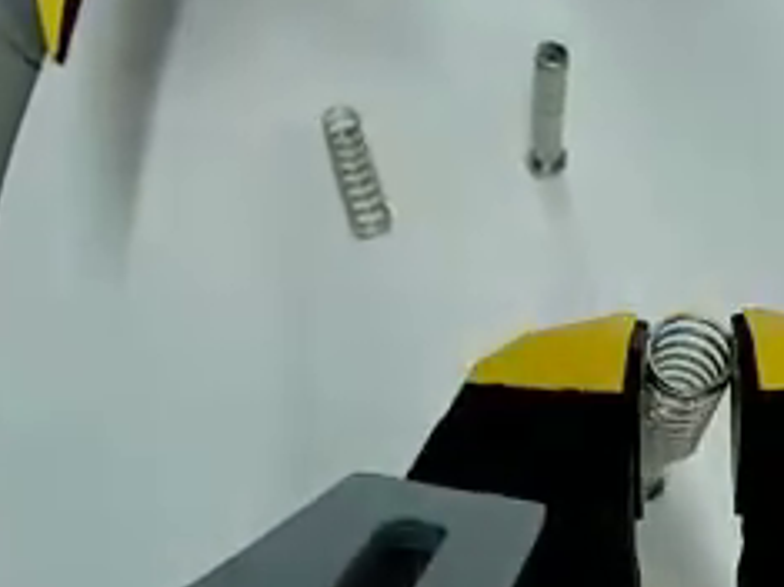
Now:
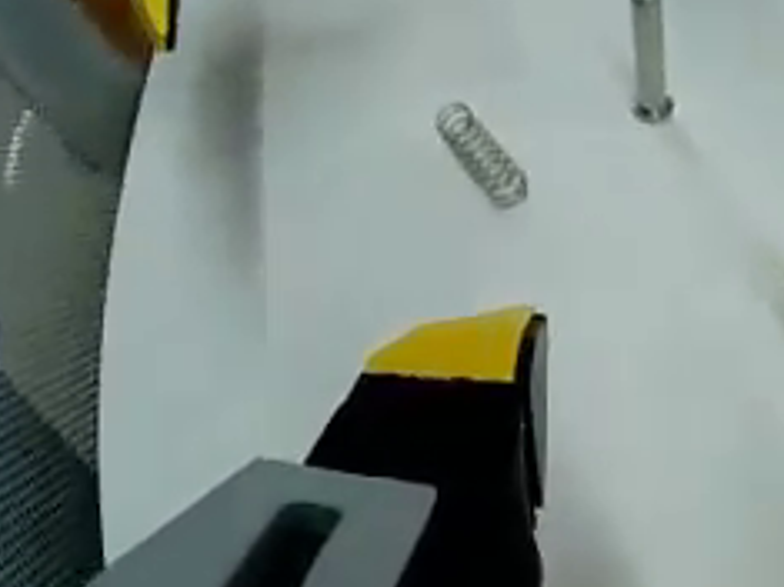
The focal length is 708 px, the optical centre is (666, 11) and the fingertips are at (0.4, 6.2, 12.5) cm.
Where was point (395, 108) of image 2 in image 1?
[294, 88]
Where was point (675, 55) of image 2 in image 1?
[577, 110]
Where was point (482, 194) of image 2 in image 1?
[346, 216]
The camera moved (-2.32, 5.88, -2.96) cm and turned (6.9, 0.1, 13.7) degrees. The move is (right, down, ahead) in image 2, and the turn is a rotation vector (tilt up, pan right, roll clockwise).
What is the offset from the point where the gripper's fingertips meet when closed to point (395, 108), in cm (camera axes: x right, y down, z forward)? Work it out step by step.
Match in image 1: (294, 88)
Lens distortion: too large to triangulate
Depth by eye ≈ 29.3 cm
Right of the camera ≈ -11.9 cm
Down from the camera ≈ 4.3 cm
From the fingertips = (right, down, depth) - fingertips = (-11.9, 4.3, 29.3) - (0.4, 6.2, 12.5) = (-12.3, -1.9, 16.8) cm
Between the fingers? no
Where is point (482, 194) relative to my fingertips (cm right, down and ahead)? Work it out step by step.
Match in image 1: (346, 216)
Lens distortion: too large to triangulate
Depth by eye ≈ 24.9 cm
Right of the camera ≈ -6.8 cm
Down from the camera ≈ 6.8 cm
From the fingertips = (right, down, depth) - fingertips = (-6.8, 6.8, 24.9) - (0.4, 6.2, 12.5) = (-7.2, 0.6, 12.4) cm
Between the fingers? no
